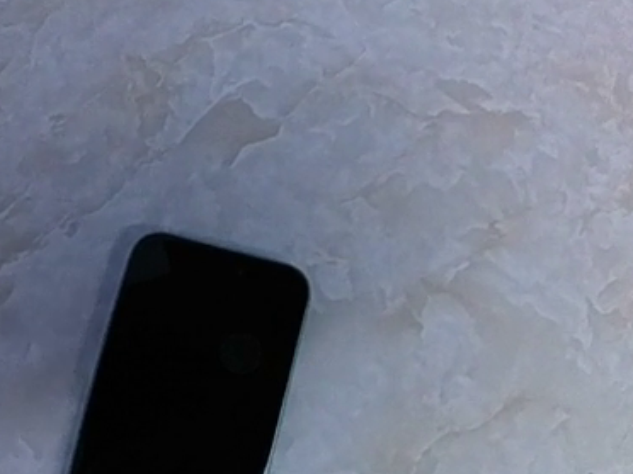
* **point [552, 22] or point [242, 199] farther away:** point [552, 22]
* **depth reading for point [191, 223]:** 24.0 centimeters
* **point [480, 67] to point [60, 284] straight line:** 21.9 centimeters
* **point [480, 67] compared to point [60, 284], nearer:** point [60, 284]
